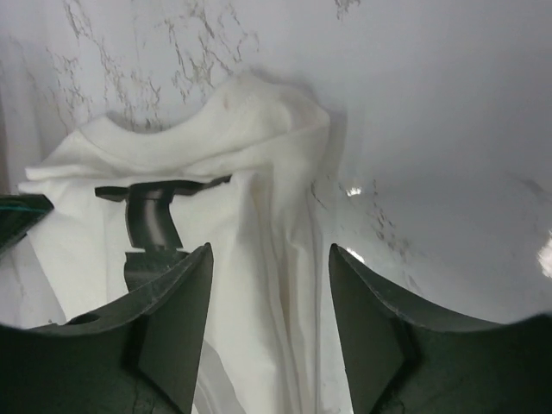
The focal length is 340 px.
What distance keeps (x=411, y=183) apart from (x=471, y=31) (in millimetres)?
61

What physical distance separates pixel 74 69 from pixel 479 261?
1.047 feet

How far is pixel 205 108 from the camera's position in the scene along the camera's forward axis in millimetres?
196

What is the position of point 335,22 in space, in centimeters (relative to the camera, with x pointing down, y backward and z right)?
(-8.4, -15.2, 2.8)

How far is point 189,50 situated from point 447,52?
0.14 meters

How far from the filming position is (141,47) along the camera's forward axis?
0.747 ft

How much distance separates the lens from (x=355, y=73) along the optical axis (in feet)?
0.49

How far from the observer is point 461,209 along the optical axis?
13.7 centimetres

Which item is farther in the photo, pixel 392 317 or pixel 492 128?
pixel 492 128

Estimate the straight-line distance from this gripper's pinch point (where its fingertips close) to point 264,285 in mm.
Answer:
28

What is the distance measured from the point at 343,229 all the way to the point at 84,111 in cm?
24.2

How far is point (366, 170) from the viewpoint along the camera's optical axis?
0.16 metres

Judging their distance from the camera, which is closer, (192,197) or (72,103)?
(192,197)

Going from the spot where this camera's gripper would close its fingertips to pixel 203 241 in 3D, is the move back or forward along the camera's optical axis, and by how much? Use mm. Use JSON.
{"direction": "forward", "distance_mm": 31}

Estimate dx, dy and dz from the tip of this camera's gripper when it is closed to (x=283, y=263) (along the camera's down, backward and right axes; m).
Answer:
(0.009, -0.030, 0.007)

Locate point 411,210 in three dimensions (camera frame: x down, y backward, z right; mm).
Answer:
(1, -148, 60)

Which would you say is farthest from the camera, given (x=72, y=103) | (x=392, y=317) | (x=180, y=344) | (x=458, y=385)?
(x=72, y=103)

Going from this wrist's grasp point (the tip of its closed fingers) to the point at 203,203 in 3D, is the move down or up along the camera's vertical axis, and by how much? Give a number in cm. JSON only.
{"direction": "up", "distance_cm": 2.3}

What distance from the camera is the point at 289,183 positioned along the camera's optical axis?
0.545 ft

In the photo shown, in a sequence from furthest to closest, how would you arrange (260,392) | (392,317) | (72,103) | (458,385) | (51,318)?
(51,318) > (72,103) > (260,392) > (392,317) > (458,385)

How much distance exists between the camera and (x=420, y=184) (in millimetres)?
144

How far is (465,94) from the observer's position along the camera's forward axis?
0.423 feet

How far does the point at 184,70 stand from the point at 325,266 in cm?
14.6

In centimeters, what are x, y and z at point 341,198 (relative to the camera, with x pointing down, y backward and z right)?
(-0.4, -16.6, 3.3)

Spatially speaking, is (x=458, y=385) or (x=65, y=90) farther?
(x=65, y=90)

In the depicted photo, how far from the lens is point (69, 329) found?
63 mm

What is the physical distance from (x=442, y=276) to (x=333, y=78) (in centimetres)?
10.1
